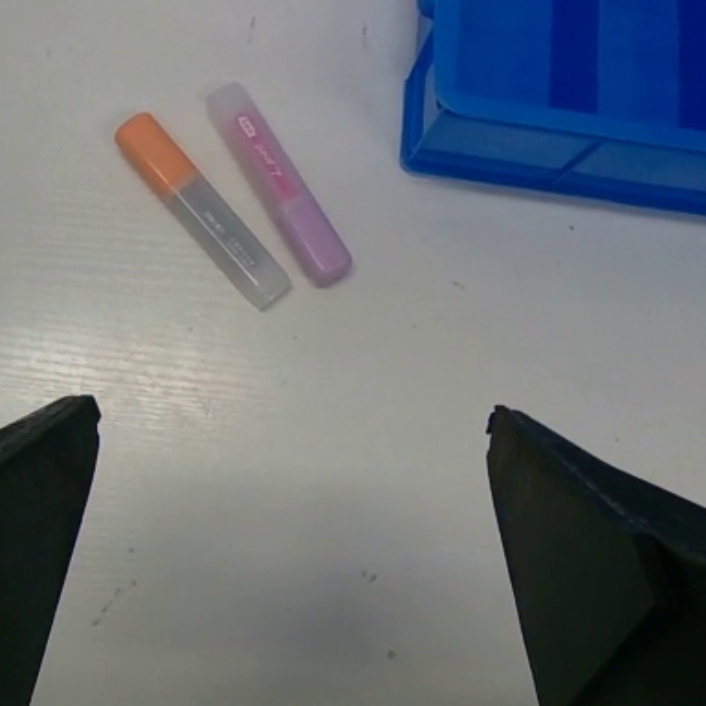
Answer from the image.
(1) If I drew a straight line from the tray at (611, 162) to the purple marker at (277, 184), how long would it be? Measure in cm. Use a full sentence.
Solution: The 3D distance between the tray at (611, 162) and the purple marker at (277, 184) comes to 17.2 cm.
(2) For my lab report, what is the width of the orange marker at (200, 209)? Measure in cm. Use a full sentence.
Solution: Width-wise, the orange marker at (200, 209) comes in at 2.3 cm.
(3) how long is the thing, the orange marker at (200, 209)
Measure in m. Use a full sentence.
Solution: In the real world, the longest dimension of the orange marker at (200, 209) is about 0.119 m.
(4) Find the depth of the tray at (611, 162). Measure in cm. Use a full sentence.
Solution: The tray at (611, 162) lies at roughly 36.8 cm from the camera.
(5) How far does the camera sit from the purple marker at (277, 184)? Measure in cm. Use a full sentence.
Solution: The distance between the lens and the purple marker at (277, 184) is 37.2 cm.
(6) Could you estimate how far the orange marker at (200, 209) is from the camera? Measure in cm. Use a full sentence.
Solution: From the lens, the orange marker at (200, 209) is about 36.5 cm away.
